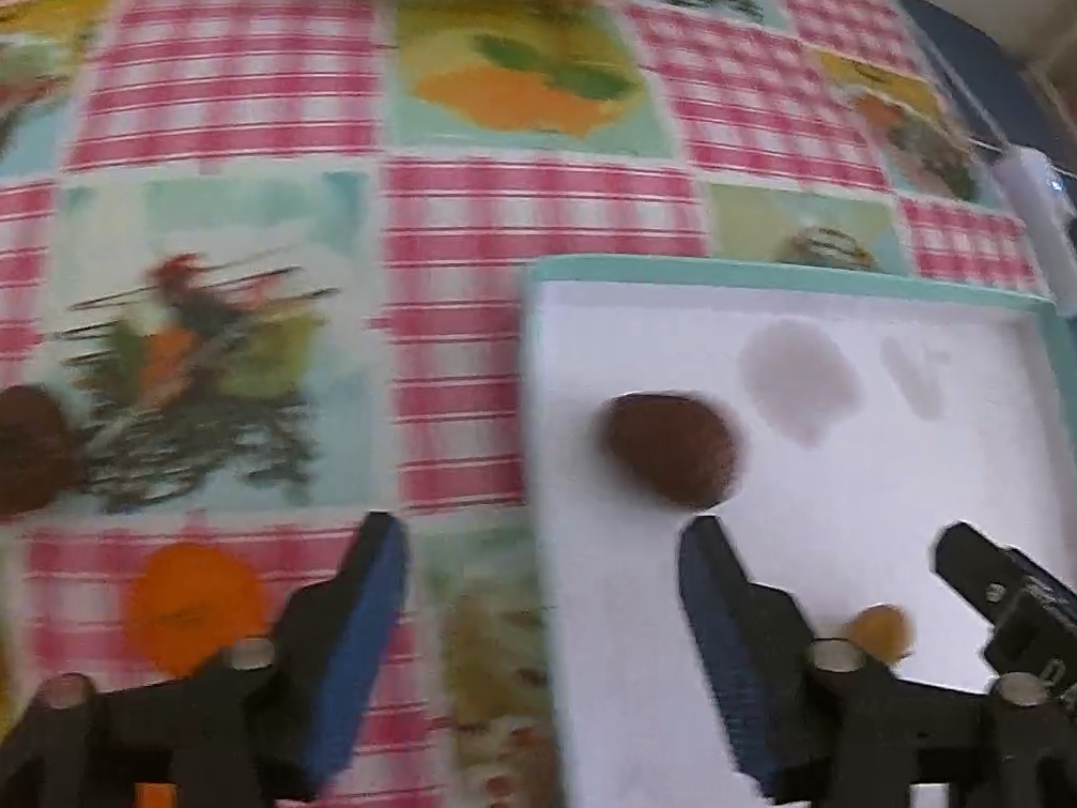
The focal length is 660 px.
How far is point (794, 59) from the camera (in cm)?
33.0
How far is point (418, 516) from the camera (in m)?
0.188
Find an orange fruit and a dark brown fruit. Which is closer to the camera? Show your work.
Orange fruit: at (194, 598), depth ≈ 13.5 cm
Dark brown fruit: at (675, 443), depth ≈ 18.7 cm
Depths: 13.5 < 18.7
Answer: orange fruit
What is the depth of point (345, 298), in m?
0.207
